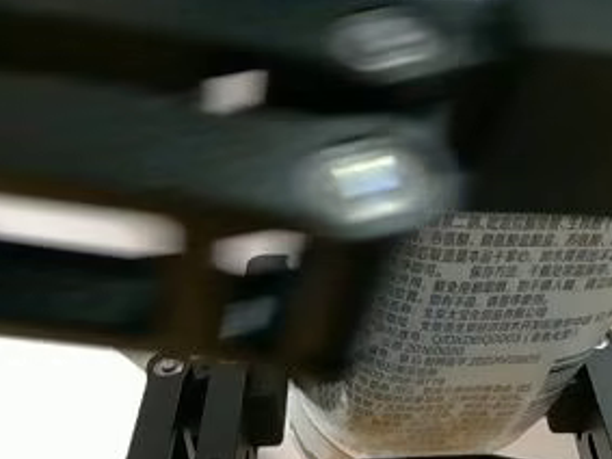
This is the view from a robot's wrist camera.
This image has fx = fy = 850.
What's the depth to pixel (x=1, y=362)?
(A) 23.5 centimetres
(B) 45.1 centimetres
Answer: B
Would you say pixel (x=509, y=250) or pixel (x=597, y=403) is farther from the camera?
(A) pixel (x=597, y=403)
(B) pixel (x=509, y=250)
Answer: A
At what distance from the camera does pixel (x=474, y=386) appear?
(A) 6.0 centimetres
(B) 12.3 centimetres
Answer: B
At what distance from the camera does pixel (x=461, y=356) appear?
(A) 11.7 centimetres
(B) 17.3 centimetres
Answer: A
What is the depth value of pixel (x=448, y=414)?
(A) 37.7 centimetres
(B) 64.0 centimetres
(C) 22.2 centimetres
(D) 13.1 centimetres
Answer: D
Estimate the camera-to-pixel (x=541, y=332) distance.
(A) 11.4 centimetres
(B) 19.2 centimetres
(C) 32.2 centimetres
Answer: A
